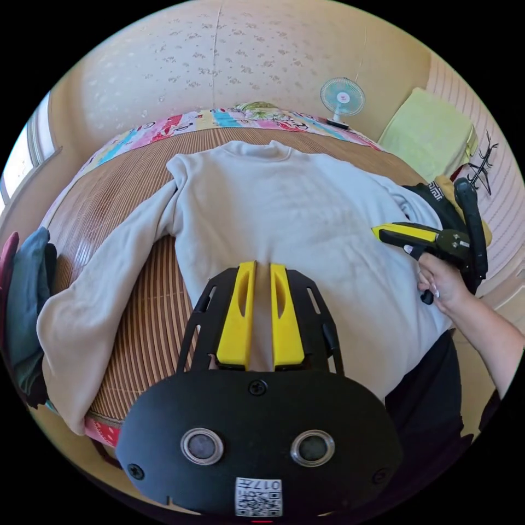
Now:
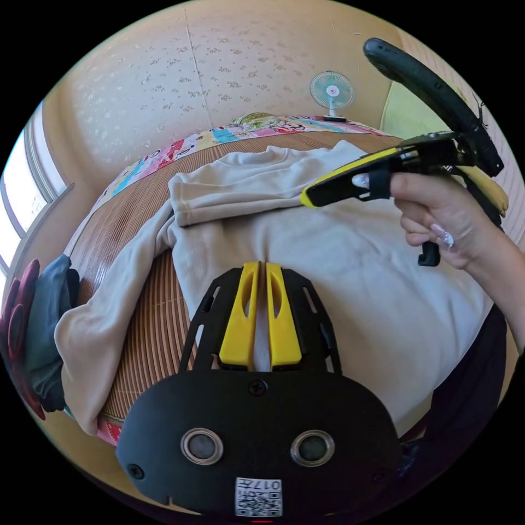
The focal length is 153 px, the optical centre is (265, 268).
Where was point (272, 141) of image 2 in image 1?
[274, 135]
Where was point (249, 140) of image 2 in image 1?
[251, 130]
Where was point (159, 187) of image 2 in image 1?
[153, 163]
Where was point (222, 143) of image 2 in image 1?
[223, 126]
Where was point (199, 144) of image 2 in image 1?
[198, 123]
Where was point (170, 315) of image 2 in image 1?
[170, 309]
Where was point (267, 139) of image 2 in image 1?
[269, 132]
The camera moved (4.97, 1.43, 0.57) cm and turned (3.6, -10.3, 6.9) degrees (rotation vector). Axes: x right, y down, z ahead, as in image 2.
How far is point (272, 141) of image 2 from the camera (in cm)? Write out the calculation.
Same point in image 1: (274, 135)
Lens distortion: too large to triangulate
Depth by eye ≈ 66.4 cm
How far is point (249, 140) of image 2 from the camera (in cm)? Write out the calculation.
Same point in image 1: (251, 130)
Lens distortion: too large to triangulate
Depth by eye ≈ 72.7 cm
